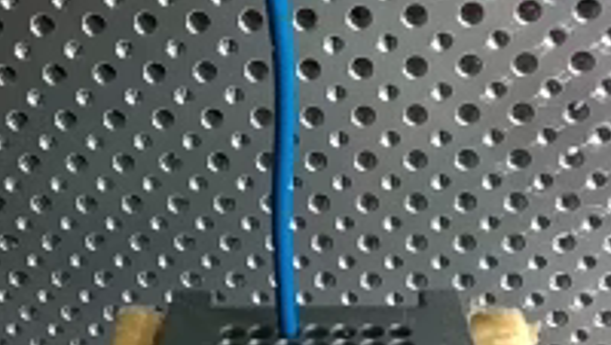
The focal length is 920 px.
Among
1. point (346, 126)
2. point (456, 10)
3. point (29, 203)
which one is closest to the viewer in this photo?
point (456, 10)

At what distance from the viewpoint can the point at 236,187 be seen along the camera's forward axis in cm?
38.2

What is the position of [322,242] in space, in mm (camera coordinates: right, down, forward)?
(7, 30, 392)

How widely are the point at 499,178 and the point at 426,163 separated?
0.100 ft

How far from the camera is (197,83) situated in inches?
14.13

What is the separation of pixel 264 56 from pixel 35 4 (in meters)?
0.088

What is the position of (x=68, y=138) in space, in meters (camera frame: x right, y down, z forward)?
(-0.097, -0.014, 0.378)

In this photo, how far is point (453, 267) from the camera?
391mm

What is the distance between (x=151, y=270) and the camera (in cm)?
40.9

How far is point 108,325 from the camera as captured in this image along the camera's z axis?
1.407 ft

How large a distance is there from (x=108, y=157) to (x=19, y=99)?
1.63 inches

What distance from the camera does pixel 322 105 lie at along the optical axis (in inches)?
14.08

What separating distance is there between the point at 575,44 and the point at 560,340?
5.56 inches

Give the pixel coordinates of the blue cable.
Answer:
(285, 80)

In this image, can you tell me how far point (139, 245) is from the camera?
1.321 feet

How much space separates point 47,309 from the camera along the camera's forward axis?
1.404ft

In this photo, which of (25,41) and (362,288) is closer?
(25,41)

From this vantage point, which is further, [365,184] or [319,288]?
[319,288]
